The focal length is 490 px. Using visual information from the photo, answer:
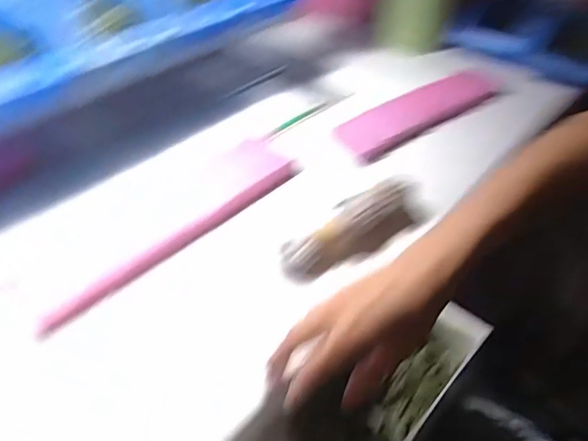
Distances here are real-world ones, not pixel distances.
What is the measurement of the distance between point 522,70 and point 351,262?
17.03 inches

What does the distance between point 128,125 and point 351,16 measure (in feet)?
1.416

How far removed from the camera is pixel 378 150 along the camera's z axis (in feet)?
1.990

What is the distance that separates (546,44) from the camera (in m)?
0.744

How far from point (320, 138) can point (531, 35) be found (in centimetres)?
36.0

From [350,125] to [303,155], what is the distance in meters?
0.078

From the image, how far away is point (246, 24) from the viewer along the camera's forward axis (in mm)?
652

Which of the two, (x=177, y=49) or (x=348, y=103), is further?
(x=348, y=103)

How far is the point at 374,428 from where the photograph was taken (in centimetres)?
44.0

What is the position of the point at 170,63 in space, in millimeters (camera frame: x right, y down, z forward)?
(-159, -202, 628)

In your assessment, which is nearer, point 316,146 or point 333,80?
point 316,146

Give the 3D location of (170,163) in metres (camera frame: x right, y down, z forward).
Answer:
(-0.157, -0.072, 0.623)

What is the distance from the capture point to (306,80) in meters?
0.766

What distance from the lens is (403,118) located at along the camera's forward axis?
2.102 feet

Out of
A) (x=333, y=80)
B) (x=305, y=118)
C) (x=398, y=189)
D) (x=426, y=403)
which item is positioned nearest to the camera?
(x=426, y=403)

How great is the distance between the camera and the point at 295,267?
1.532 ft

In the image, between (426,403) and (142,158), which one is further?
(142,158)

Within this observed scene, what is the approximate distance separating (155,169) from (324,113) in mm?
242

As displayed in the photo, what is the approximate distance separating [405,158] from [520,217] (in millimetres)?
363

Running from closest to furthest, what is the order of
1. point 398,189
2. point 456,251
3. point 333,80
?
point 456,251
point 398,189
point 333,80

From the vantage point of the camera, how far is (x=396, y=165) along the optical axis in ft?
2.387

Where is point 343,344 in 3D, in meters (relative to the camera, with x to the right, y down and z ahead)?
(0.033, 0.083, 0.329)

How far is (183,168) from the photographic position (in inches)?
24.68
